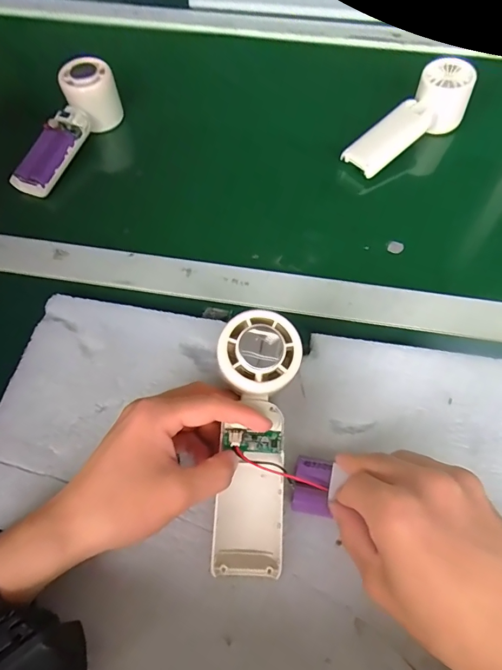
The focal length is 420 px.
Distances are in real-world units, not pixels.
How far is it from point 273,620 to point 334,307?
0.775 ft

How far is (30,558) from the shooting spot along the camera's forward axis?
21.8cm

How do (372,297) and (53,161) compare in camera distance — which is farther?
(53,161)

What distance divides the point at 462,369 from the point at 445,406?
0.035 meters

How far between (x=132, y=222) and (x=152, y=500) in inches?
18.39

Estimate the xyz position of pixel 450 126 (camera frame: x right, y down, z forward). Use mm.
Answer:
(226, -236, 479)

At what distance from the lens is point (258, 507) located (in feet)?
0.908

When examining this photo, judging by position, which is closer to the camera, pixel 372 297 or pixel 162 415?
pixel 162 415

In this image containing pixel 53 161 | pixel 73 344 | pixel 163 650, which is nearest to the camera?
pixel 163 650

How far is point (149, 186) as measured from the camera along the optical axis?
0.596 metres

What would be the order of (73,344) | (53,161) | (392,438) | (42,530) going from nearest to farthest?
1. (42,530)
2. (392,438)
3. (73,344)
4. (53,161)

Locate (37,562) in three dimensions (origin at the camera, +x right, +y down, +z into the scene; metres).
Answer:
(-0.111, 0.118, 0.220)

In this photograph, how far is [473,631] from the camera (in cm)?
17.7

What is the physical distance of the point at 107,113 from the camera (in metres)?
0.479

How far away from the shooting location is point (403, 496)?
0.636 feet

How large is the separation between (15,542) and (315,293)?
27.9cm

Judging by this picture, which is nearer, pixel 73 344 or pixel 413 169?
pixel 73 344

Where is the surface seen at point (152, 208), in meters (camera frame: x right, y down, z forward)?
(-0.144, -0.185, 0.618)

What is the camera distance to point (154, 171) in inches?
23.53

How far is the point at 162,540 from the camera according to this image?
27.2cm

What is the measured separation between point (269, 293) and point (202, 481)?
0.187m

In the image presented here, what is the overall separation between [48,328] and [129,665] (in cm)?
24.2

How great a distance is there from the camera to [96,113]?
1.530ft
